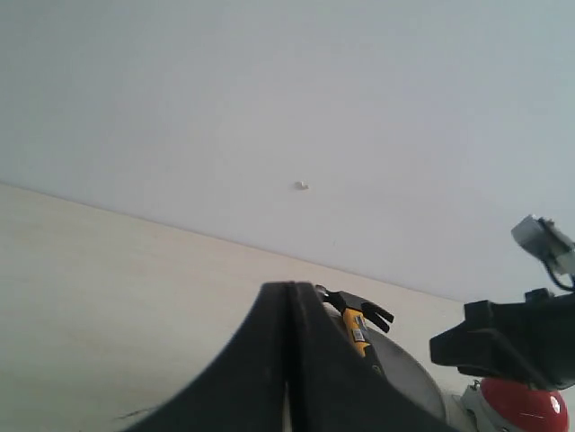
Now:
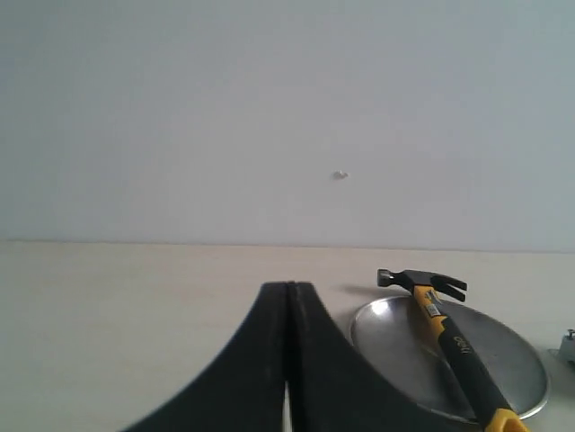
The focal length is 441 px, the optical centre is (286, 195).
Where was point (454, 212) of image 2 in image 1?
[396, 247]
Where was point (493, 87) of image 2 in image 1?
[460, 141]
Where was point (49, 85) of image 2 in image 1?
[27, 16]
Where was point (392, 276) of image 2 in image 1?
[327, 294]
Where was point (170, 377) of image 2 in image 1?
[84, 348]
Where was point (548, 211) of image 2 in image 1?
[478, 267]
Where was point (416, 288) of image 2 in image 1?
[347, 311]
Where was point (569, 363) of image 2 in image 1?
[468, 411]
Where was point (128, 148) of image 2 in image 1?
[94, 103]
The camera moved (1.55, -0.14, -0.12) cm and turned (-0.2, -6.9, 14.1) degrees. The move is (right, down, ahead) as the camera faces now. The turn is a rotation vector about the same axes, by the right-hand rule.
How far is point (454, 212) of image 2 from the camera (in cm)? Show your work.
Match in image 1: (396, 247)
Lens distortion: small
With the camera's turn undone = (396, 247) rotated by (0.2, 6.9, -14.1) degrees = (464, 211)
Shift in x = 464 - 454 = 10 px
Pixels from centre = 464 - 286 = 178 px
Depth = (focal length * move right - pixels from centre * move ahead) / shift = (441 * 1.55 - 178 * (-0.12)) / 10 = (683.55 - (-21.36)) / 10 = 704.91 / 10 = 70.5 cm
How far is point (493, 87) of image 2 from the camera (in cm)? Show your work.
Match in image 1: (460, 141)
Lens distortion: small
With the camera's turn undone = (460, 141) rotated by (0.2, 6.9, -14.1) degrees = (504, 87)
Shift in x = 504 - 493 = 11 px
Pixels from centre = 504 - 286 = 218 px
Depth = (focal length * move right - pixels from centre * move ahead) / shift = (441 * 1.55 - 218 * (-0.12)) / 11 = (683.55 - (-26.16)) / 11 = 709.71 / 11 = 64.5 cm
